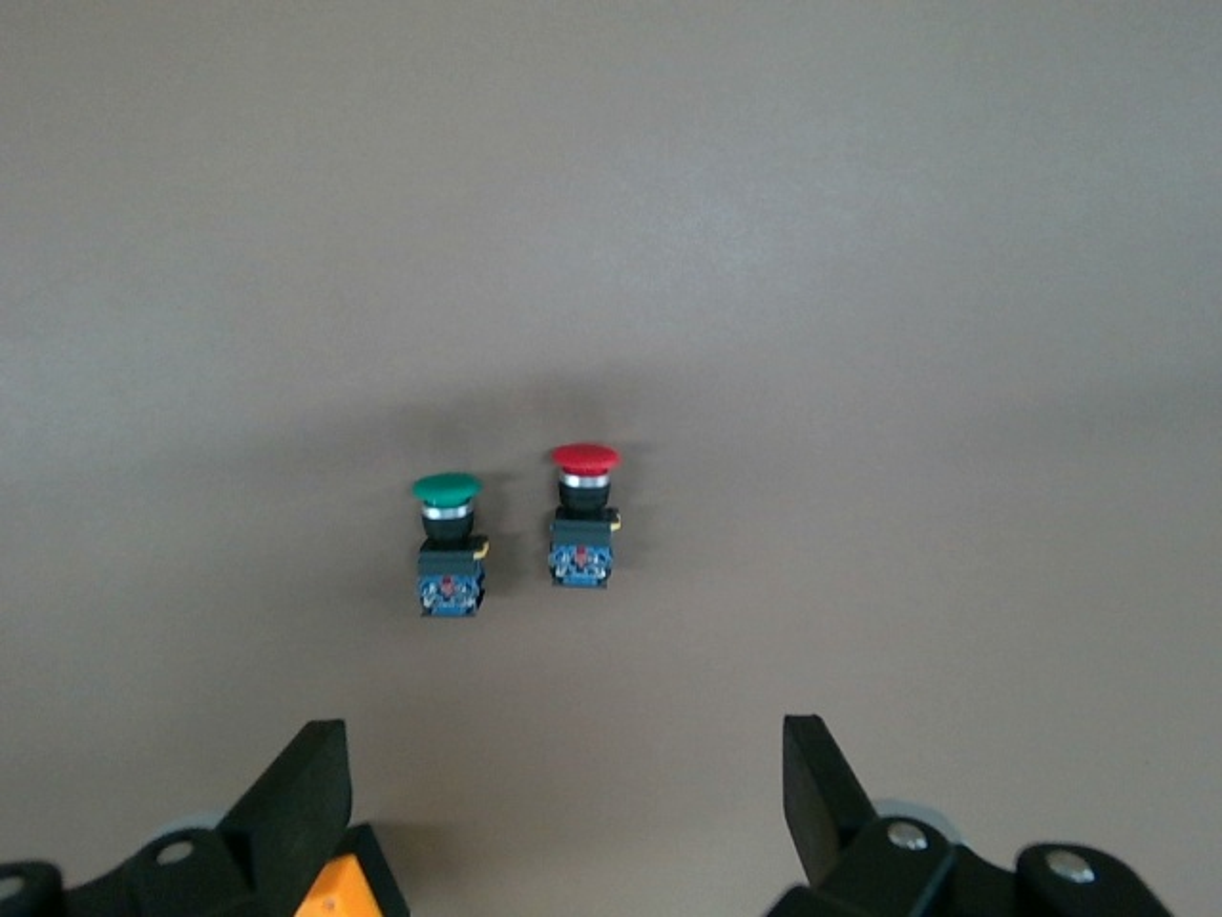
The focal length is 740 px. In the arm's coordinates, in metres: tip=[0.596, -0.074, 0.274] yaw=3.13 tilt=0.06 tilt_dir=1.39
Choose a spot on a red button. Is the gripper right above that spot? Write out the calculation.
Red button: at (587, 459)
Where the gripper would land: (595, 489)
Gap right in the picture ≈ -0.005 m
Gap up in the picture ≈ 0.017 m
Picture right, in the arm's axes = (cos(yaw), sin(yaw)) = (cos(3.13), sin(3.13)) = (-1.000, 0.012)
Picture up, in the arm's axes = (-sin(yaw), cos(yaw)) = (-0.012, -1.000)
Move = gap right × picture right + gap up × picture up = -0.005 × (-1.000, 0.012) + 0.017 × (-0.012, -1.000) = (0.005, -0.017) m
New position = tip + move = (0.596, -0.074) + (0.005, -0.017) = (0.601, -0.091) m
Length of the move = √(0.005² + (-0.017)²) = 0.018 m
Lined up (within 0.02 m)? 0.018 < 0.02, so yes
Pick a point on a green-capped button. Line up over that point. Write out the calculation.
Green-capped button: at (447, 491)
Where the gripper would land: (595, 489)
Gap right in the picture ≈ -0.083 m
Gap up in the picture ≈ 0.000 m
Picture right, in the arm's axes = (cos(yaw), sin(yaw)) = (cos(3.13), sin(3.13)) = (-1.000, 0.012)
Picture up, in the arm's axes = (-sin(yaw), cos(yaw)) = (-0.012, -1.000)
Move = gap right × picture right + gap up × picture up = -0.083 × (-1.000, 0.012) + 0.000 × (-0.012, -1.000) = (0.083, -0.001) m
New position = tip + move = (0.596, -0.074) + (0.083, -0.001) = (0.679, -0.075) m
Length of the move = √(0.083² + (-0.001)²) = 0.083 m
Lined up to begin with (within 0.02 m)? 0.083 ≥ 0.02, so no
